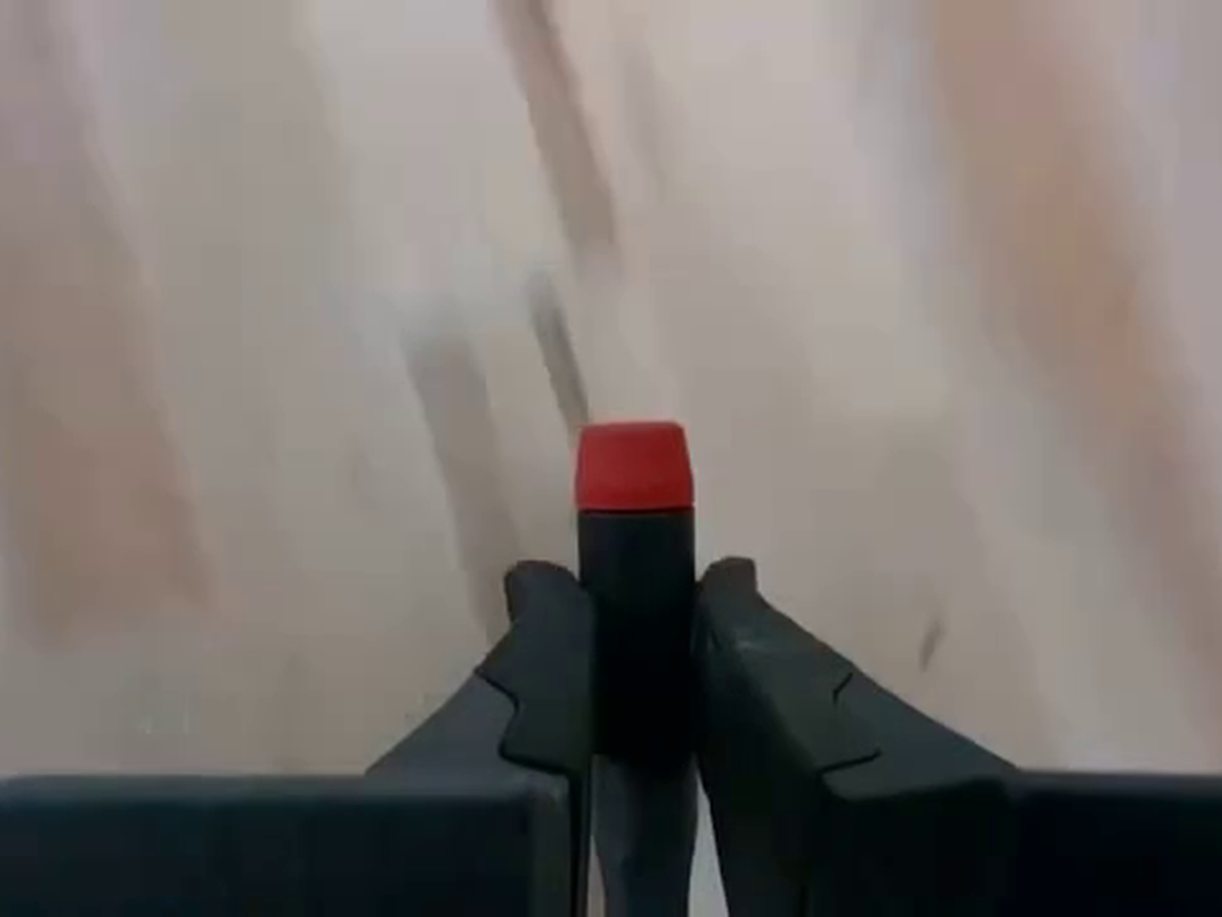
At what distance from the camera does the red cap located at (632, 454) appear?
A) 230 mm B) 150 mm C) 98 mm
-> C) 98 mm
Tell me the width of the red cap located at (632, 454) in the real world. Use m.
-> 0.013 m
